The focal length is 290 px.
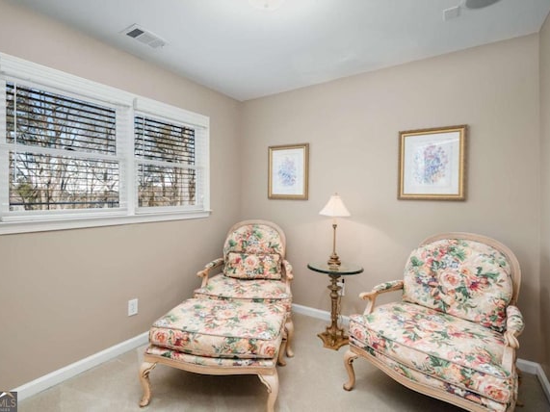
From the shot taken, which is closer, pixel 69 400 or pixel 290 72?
pixel 69 400

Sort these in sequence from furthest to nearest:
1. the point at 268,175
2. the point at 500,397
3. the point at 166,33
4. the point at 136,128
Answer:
the point at 268,175
the point at 136,128
the point at 166,33
the point at 500,397

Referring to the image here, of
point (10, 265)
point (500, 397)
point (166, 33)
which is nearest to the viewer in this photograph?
point (500, 397)

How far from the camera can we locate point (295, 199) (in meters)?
3.28

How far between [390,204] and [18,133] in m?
2.88

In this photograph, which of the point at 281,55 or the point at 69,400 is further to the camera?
the point at 281,55

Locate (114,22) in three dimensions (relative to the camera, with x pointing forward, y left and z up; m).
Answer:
(1.96, 1.10, 1.25)

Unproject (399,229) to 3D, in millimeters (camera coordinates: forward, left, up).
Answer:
(2706, -1121, -214)

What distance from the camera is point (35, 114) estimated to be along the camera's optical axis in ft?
6.16

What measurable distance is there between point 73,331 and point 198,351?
1.03m

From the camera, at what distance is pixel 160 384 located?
78.0 inches

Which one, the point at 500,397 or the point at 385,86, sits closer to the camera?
the point at 500,397

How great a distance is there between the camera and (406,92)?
264 centimetres

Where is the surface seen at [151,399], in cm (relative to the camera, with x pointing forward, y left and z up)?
(183, 78, -123)

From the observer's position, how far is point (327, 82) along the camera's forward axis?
3031mm

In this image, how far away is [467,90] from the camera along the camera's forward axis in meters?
2.39

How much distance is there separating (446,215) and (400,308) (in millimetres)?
936

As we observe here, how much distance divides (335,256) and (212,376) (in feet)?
4.66

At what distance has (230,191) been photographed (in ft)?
11.5

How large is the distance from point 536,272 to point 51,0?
372cm

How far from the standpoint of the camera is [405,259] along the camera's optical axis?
268 centimetres

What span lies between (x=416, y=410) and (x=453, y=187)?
164cm

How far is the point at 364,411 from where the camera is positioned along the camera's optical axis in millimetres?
1812
